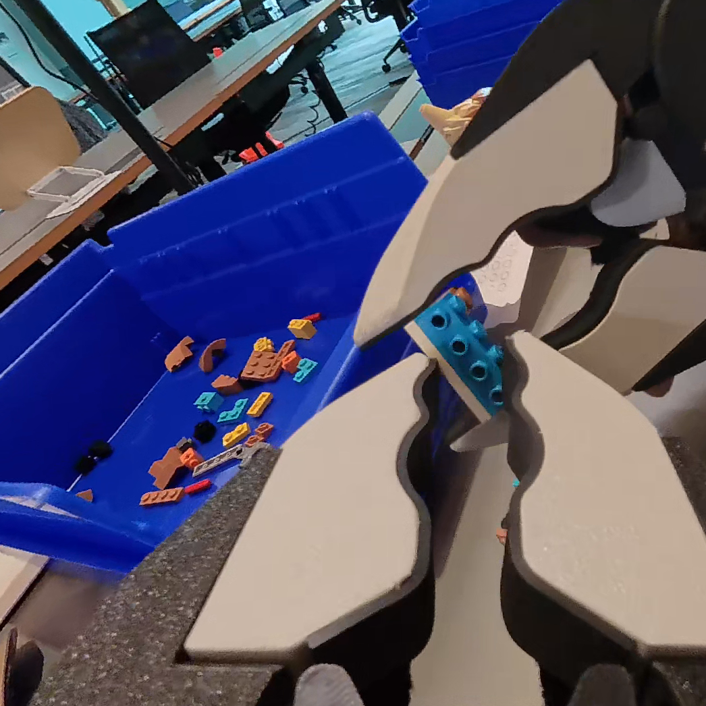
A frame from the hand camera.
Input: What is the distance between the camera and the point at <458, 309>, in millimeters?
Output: 135 millimeters.
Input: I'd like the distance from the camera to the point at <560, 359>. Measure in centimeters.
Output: 11.2 centimeters.
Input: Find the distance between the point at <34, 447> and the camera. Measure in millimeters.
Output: 408 millimeters.
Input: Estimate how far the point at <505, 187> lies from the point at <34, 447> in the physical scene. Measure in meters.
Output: 0.379 meters.
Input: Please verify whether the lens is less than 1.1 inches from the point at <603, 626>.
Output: No.
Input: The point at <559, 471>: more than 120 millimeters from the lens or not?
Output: No.
